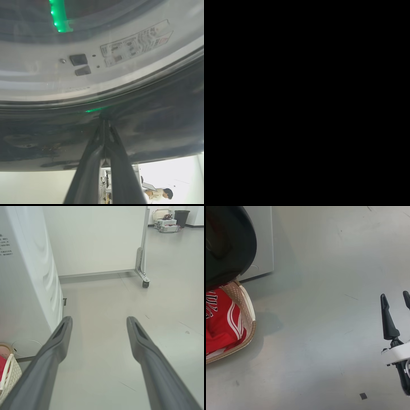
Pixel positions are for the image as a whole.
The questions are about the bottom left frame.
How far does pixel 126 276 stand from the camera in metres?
1.118

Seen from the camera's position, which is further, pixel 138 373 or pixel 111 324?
pixel 111 324

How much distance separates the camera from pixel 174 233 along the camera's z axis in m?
2.281

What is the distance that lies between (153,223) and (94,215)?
97.64 inches

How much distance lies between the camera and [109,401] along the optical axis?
43.4 cm

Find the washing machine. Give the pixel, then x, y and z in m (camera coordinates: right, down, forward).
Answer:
(25, 290), at (-0.199, -0.045, 0.353)

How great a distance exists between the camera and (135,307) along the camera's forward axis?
2.685 ft

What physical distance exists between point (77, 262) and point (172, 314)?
67.0cm

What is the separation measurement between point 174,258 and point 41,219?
1.296 metres

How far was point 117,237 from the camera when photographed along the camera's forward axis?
880mm

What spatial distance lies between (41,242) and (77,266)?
1.604ft

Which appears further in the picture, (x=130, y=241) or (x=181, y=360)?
(x=130, y=241)

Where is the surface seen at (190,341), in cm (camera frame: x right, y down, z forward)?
(38.4, 14.5, 62.2)

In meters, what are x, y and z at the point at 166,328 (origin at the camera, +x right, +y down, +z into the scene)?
(0.307, 0.099, 0.686)

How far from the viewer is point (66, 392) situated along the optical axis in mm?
454

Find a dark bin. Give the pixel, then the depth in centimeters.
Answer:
(180,217), 248.1 centimeters

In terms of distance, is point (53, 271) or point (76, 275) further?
point (76, 275)

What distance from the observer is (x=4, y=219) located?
253mm

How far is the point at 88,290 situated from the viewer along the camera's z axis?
0.971m
